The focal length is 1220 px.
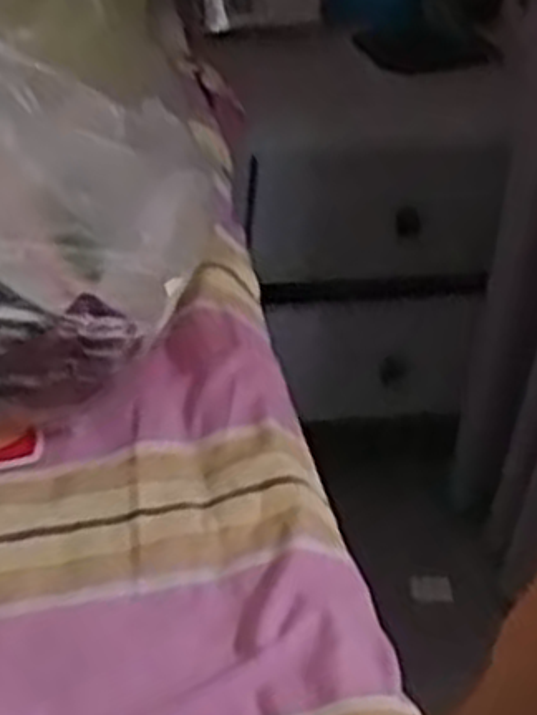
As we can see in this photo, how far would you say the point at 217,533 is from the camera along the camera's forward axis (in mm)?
780

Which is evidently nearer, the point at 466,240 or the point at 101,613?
the point at 101,613

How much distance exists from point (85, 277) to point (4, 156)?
0.099 meters

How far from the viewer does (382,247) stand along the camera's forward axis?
1.444 meters

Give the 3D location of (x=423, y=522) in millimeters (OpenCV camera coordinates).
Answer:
(199, 213, 1573)

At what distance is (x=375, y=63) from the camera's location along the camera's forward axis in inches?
56.63

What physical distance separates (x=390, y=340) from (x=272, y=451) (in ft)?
2.231

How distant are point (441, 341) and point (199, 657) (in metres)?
0.889

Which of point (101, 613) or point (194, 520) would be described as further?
point (194, 520)

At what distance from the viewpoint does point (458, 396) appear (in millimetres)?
1559

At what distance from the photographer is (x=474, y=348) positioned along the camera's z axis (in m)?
1.505

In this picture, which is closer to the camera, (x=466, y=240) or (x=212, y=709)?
(x=212, y=709)

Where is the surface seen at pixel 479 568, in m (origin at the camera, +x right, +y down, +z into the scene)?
(0.248, 0.249, 1.431)

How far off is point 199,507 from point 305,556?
0.264ft

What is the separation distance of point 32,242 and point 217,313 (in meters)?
0.214

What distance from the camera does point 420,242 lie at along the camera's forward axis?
1460mm

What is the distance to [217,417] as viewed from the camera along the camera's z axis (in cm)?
86.1

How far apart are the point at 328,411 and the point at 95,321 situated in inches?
29.53

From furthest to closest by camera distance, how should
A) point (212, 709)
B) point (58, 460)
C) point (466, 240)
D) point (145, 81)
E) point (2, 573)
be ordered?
point (466, 240) → point (145, 81) → point (58, 460) → point (2, 573) → point (212, 709)

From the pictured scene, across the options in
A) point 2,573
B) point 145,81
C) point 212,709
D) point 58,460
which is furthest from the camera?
point 145,81

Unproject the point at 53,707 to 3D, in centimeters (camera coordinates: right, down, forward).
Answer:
(-12.0, 19.6, 66.1)

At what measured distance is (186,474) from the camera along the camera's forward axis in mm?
820

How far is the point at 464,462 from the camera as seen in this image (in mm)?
1565
